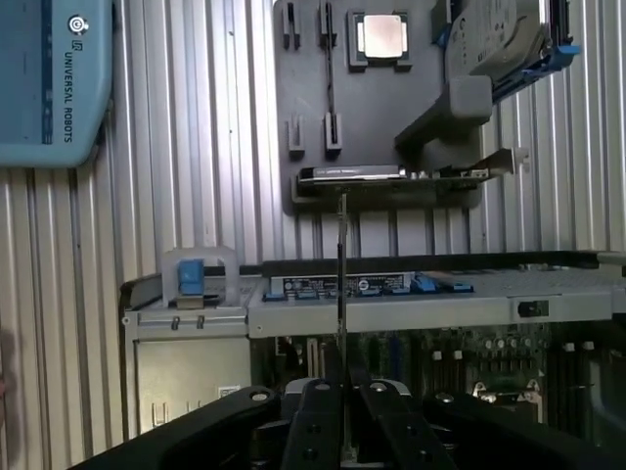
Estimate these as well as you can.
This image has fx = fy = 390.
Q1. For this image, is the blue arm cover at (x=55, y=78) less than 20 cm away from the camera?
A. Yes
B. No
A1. B

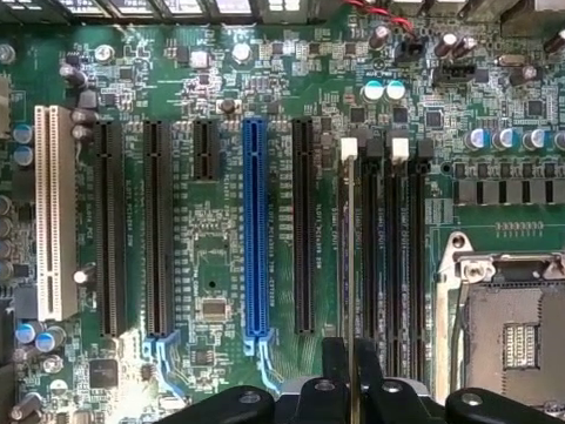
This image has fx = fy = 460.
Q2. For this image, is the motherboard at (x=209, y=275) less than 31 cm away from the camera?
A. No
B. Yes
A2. B

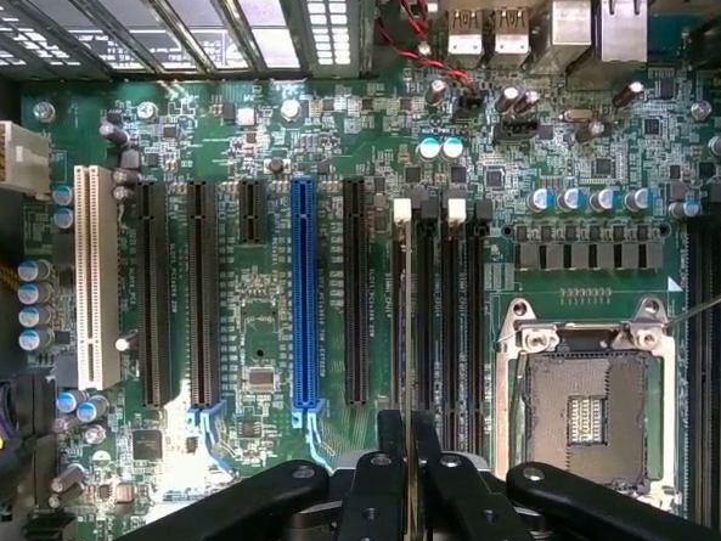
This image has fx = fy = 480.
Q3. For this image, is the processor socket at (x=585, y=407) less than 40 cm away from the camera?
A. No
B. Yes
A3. B

